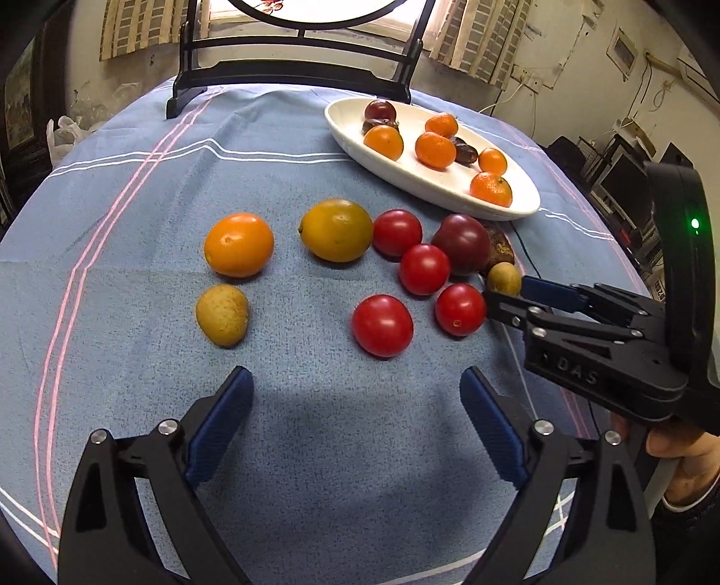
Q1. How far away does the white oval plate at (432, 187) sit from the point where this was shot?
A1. 184 mm.

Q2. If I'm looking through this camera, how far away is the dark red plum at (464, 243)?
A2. 160 mm.

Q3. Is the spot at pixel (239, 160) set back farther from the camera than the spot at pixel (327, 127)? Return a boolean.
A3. False

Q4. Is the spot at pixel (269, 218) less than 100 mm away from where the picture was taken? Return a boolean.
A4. False

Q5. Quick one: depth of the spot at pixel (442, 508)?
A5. 96 mm.

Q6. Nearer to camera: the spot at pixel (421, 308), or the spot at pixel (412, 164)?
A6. The spot at pixel (421, 308).

